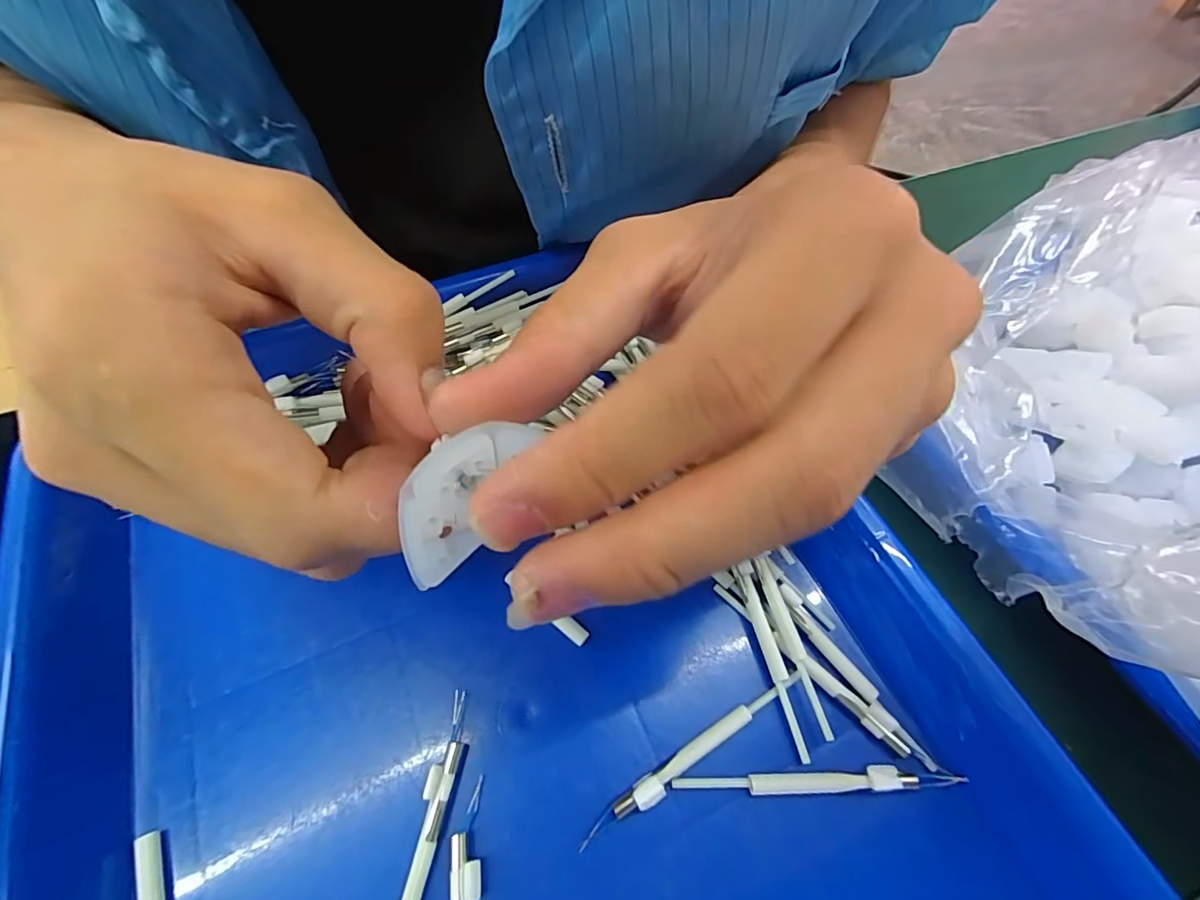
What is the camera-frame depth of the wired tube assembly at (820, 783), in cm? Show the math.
Opposite edges: (672, 789), (964, 778)
Actual span parallel to the image plane ≈ 8.4 cm
Span in pixels = √((964 - 672)² + (789 - 778)²) = 292 px
Focal length ≈ 520 px
Depth = focal length × actual span / span in pixels = 520 × 8.4 / 292 = 15.0 cm
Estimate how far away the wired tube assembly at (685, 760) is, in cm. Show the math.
Opposite edges: (578, 850), (775, 687)
Actual span parallel to the image plane ≈ 7.4 cm
Span in pixels = √((775 - 578)² + (850 - 687)²) = 256 px
Depth = focal length × actual span / span in pixels = 520 × 7.4 / 256 = 15.0 cm
